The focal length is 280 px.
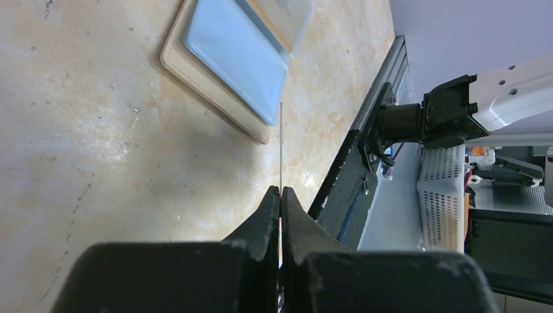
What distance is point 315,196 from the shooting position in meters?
0.30

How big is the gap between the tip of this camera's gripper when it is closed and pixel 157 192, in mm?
68

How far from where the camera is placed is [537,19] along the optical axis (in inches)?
21.41

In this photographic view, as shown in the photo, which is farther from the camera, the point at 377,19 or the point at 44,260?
the point at 377,19

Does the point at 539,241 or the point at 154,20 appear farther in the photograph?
the point at 539,241

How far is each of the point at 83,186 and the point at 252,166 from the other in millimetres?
116

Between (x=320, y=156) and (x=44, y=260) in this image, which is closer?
(x=44, y=260)

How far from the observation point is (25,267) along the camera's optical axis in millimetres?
108

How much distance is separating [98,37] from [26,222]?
8.5 centimetres

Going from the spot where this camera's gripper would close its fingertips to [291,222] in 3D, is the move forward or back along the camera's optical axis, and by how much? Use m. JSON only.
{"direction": "back", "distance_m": 0.054}

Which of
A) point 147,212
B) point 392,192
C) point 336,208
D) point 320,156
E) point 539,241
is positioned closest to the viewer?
point 147,212

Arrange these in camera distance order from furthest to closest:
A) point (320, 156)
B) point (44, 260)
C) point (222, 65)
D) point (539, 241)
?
1. point (539, 241)
2. point (320, 156)
3. point (222, 65)
4. point (44, 260)

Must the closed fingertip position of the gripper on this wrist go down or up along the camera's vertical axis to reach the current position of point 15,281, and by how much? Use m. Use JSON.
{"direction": "down", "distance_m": 0.028}

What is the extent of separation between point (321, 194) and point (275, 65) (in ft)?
0.52

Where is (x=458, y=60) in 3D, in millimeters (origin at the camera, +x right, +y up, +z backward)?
(412, 223, -647)

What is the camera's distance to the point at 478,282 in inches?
1.21

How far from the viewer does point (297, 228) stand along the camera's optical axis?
0.09 metres

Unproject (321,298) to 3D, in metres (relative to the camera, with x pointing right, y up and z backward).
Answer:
(0.004, -0.016, -0.031)

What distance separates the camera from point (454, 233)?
748 mm

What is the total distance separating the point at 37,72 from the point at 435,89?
1.472 feet

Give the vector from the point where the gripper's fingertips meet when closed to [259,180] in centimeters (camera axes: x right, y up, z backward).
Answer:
(-1.7, 0.0, -7.8)

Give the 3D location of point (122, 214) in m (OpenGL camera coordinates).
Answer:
(-0.078, -0.029, -0.139)

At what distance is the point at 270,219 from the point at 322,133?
230mm

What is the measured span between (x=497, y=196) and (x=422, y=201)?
15.100 feet

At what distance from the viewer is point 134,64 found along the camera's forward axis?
143mm

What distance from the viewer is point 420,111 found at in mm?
426

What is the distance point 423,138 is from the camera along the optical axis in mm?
416
